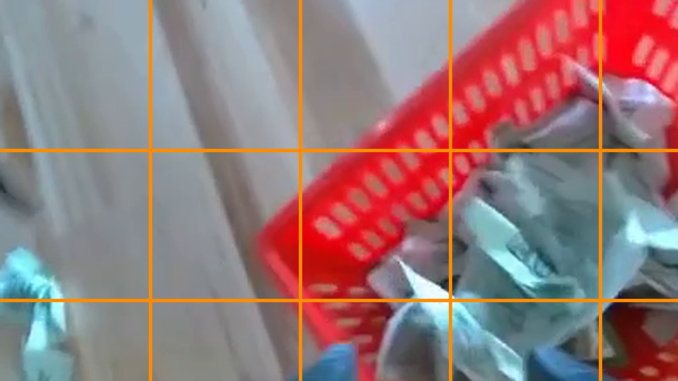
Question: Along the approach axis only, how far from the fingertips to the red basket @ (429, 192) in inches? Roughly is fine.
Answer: 4 inches

